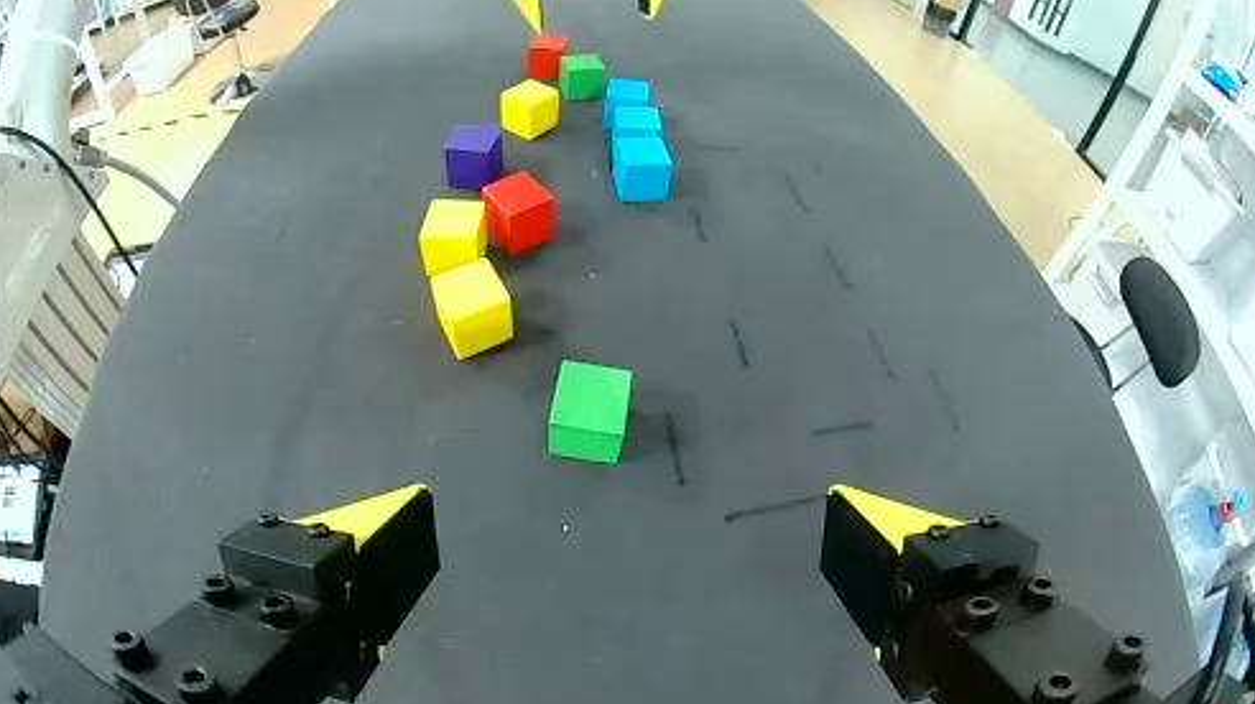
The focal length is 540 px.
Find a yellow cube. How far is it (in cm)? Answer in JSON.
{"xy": [470, 297], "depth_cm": 23.4}
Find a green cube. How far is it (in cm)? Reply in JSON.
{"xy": [590, 394], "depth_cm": 21.1}
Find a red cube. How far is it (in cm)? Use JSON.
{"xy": [521, 210], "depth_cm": 27.7}
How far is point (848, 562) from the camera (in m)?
0.088
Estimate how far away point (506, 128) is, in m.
0.377
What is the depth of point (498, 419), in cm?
23.1
